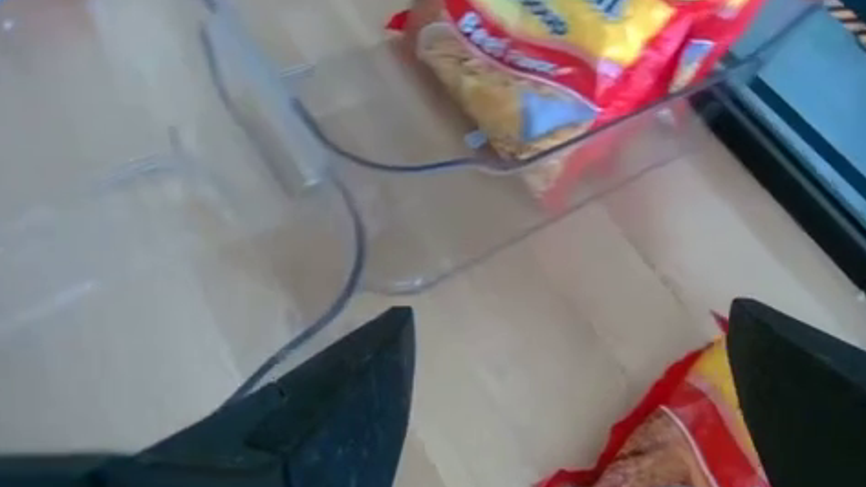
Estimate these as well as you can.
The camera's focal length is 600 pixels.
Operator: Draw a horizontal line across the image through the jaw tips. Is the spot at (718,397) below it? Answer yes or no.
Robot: yes
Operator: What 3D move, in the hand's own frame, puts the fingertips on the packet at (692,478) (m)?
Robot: right: 0.054 m; down: 0.093 m; forward: 0.068 m
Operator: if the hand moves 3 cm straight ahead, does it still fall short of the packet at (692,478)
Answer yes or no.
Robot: yes
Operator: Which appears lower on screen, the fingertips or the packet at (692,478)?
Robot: the packet at (692,478)
